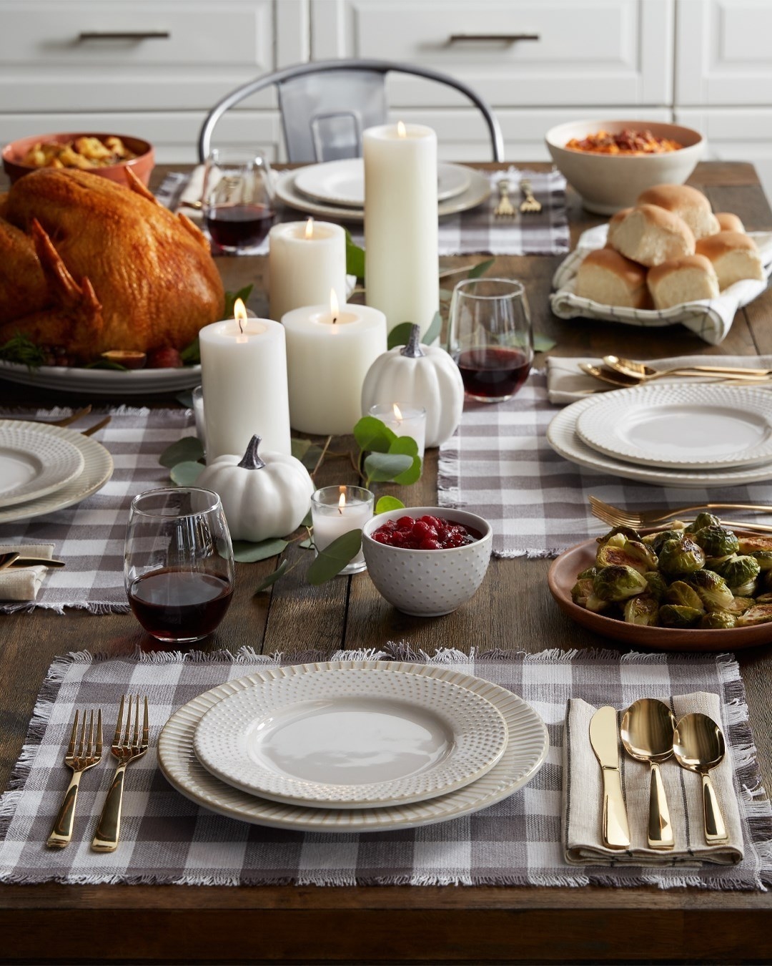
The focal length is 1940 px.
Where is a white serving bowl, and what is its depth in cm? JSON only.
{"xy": [620, 169], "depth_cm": 246.1}
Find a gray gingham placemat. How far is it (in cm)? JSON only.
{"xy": [457, 225], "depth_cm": 252.3}
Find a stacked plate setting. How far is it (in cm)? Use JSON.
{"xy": [352, 745], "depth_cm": 133.0}
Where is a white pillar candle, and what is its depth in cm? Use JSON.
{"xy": [400, 223], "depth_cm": 200.2}
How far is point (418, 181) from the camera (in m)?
1.987
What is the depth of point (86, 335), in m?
1.944
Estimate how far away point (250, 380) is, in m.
1.685
